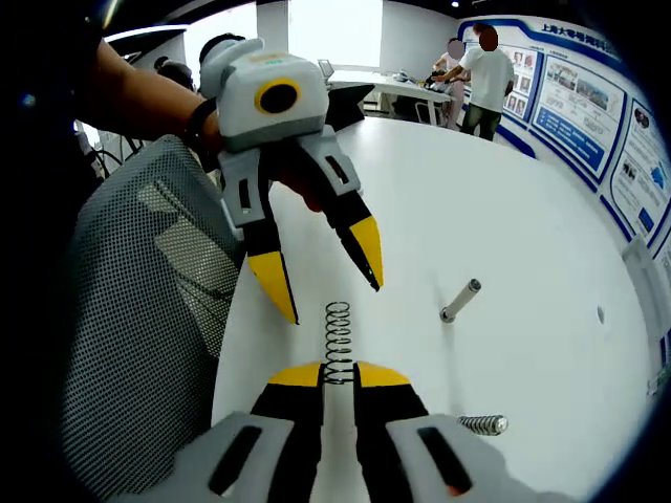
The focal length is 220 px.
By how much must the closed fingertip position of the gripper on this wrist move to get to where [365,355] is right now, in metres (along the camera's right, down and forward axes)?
(0.018, 0.020, 0.049)

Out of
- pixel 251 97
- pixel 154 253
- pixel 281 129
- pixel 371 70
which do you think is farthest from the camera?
pixel 371 70

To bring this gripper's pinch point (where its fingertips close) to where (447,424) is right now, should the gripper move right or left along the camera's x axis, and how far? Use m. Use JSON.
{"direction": "right", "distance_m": 0.028}

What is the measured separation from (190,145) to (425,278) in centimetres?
29.1

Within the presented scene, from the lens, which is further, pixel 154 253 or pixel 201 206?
pixel 201 206

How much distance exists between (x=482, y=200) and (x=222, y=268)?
1.370 feet

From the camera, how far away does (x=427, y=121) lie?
1.795 m

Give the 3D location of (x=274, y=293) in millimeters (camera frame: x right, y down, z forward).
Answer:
(-40, 21, 129)

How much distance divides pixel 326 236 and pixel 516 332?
252 mm

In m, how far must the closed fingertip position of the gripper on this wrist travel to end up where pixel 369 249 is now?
0.071

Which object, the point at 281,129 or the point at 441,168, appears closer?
the point at 281,129

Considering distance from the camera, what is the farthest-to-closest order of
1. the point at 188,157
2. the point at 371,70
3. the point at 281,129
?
the point at 371,70
the point at 188,157
the point at 281,129

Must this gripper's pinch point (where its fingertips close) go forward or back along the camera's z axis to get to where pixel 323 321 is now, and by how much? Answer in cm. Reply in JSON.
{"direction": "forward", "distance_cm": 6.9}

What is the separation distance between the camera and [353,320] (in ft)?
0.641

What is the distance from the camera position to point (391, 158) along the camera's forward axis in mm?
396

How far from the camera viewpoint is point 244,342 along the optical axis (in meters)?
0.178

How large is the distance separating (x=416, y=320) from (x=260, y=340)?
0.145 m

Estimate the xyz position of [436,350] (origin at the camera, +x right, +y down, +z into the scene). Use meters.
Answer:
(0.088, 0.083, 0.175)

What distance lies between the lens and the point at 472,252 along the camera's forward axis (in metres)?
0.250

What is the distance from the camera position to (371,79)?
1.706 meters

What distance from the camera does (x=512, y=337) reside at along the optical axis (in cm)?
17.5

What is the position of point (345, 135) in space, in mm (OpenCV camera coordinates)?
(14, -295, 474)

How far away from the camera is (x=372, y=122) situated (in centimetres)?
56.1

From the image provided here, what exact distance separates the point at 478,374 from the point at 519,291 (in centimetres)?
13.1

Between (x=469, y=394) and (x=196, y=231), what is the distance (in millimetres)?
313

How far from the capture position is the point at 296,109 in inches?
4.60

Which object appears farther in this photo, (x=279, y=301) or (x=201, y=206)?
(x=201, y=206)
